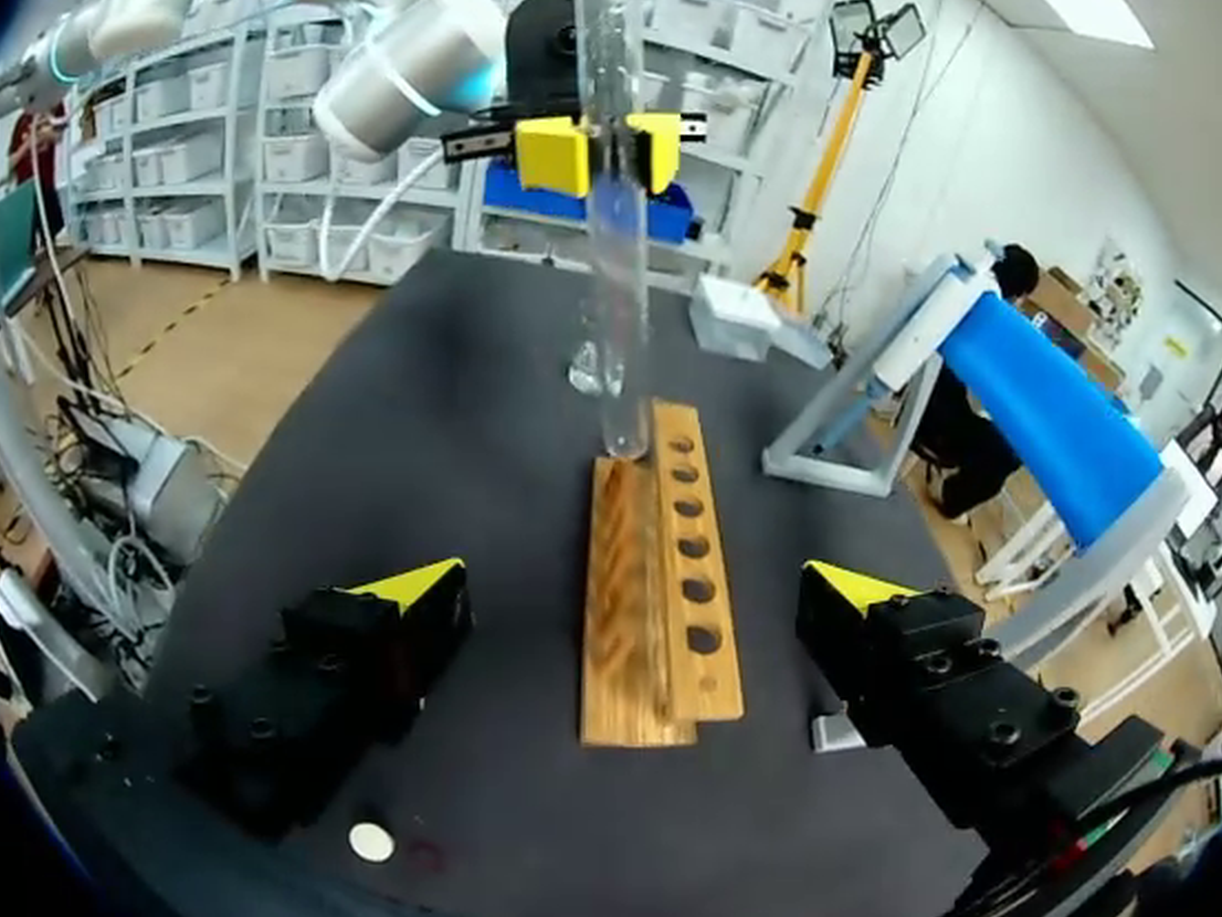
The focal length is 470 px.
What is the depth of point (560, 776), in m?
0.20
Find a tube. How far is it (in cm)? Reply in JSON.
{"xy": [606, 102], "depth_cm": 12.1}
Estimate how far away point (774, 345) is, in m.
0.72
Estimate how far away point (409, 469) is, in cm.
35.3
